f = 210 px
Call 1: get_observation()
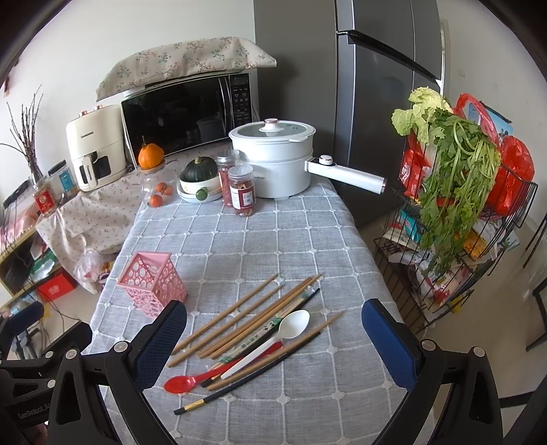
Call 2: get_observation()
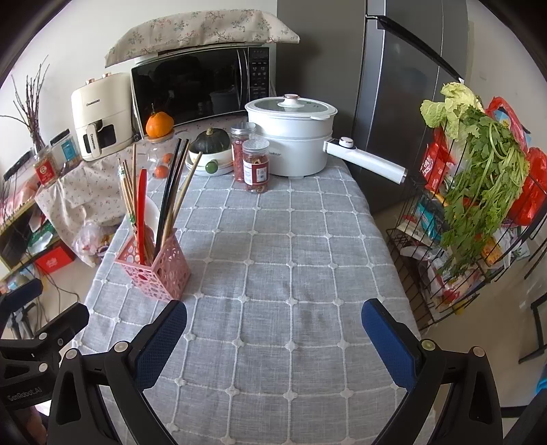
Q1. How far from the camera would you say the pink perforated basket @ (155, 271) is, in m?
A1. 0.234 meters.

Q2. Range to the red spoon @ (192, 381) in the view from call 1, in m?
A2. 0.236 meters.

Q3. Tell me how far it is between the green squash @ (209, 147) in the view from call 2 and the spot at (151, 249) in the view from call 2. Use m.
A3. 0.336 meters.

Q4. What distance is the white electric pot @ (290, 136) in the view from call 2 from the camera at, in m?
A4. 0.434 meters.

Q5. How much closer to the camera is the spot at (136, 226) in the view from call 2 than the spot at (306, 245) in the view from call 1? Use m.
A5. 0.187 meters.

